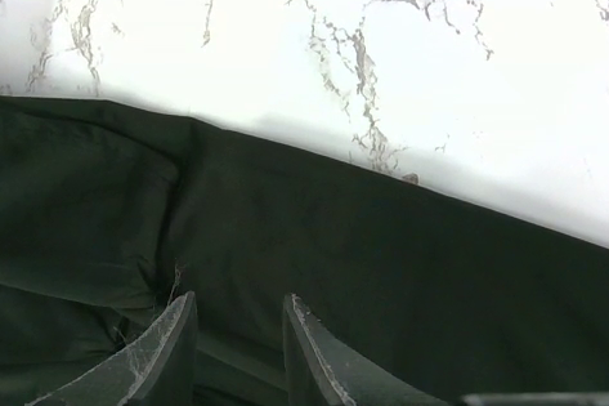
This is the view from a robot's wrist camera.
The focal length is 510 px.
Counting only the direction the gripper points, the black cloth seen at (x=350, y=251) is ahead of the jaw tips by two inches.
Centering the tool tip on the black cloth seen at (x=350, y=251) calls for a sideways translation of two inches right.
